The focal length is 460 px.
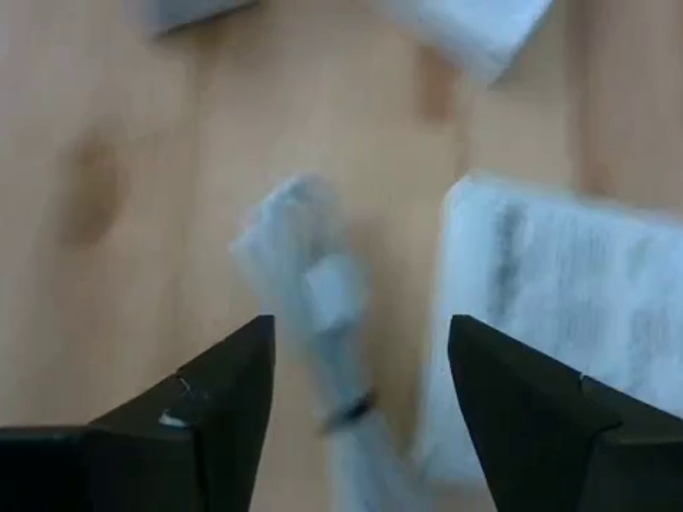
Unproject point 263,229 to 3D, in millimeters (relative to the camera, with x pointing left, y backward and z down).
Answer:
(23, -134, -8)

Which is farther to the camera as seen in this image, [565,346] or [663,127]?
[663,127]

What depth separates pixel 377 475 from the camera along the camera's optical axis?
12.5 centimetres

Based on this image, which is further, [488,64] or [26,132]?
[488,64]

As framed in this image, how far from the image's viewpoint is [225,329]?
13.2 cm

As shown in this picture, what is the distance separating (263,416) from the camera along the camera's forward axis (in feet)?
0.298

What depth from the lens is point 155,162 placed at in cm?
13.9

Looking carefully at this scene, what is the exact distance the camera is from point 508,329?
130 millimetres

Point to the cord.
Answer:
(320, 307)

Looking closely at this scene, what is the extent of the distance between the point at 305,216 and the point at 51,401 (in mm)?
86

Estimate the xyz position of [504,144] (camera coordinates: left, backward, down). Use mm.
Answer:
(-55, -159, -38)

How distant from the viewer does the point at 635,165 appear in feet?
0.541

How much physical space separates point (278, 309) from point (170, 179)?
5.1 cm

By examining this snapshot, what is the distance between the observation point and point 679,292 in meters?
0.141

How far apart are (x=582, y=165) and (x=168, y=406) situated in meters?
0.155

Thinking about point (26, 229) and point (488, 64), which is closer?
point (26, 229)

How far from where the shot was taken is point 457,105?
0.521 ft
